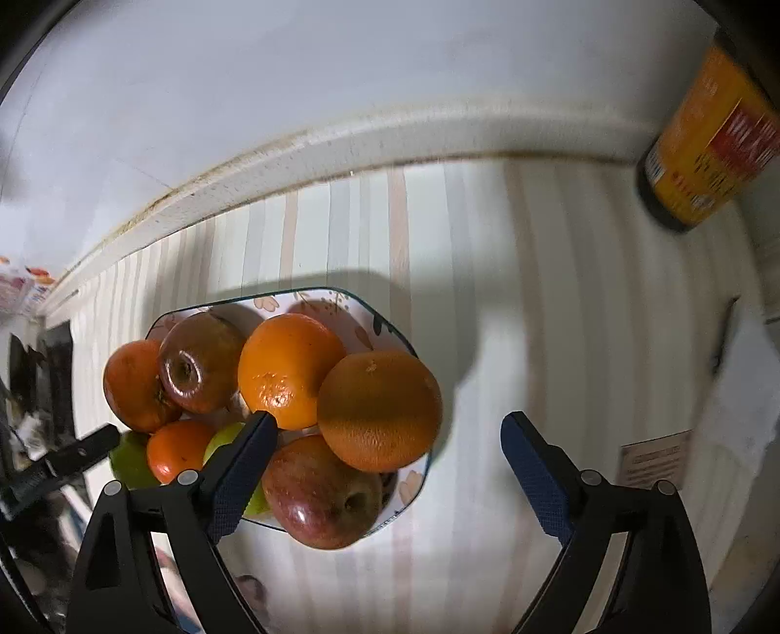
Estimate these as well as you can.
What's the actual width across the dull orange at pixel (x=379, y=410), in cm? Roughly 5.1 cm.
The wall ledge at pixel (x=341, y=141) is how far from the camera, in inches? Roughly 6.6 in.
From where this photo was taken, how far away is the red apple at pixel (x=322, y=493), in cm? Roughly 11.7 cm.
